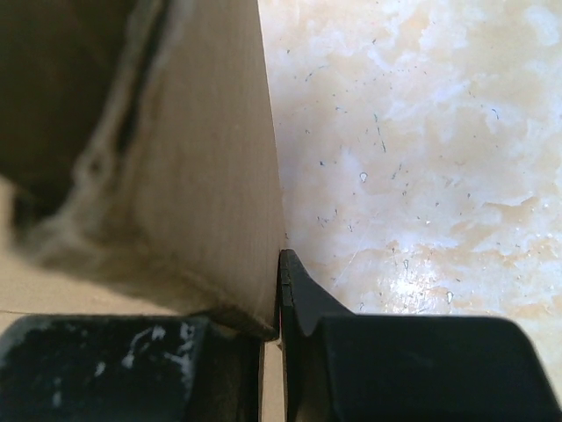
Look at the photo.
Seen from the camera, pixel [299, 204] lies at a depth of 21.1 cm.
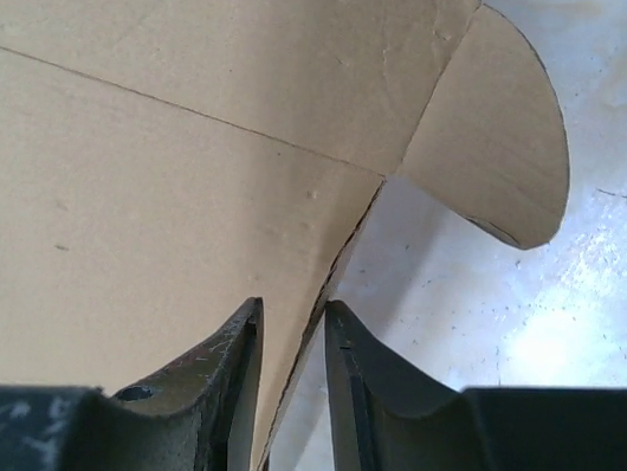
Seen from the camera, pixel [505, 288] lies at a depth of 22.9 cm.
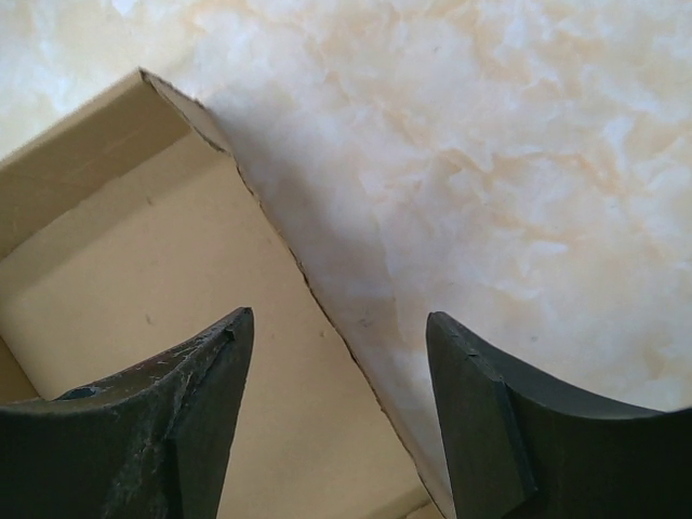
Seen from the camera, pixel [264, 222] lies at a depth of 22.9 cm.
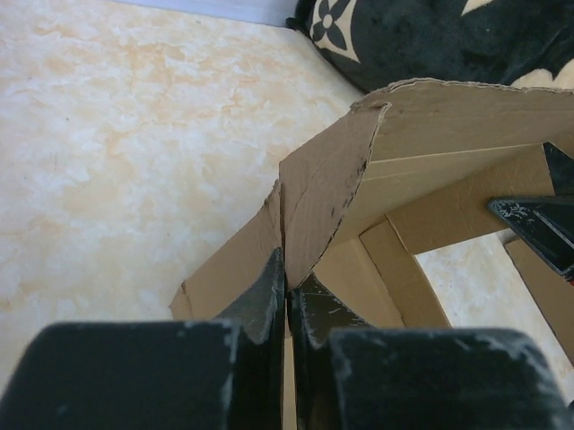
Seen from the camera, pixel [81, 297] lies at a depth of 29.9 cm.
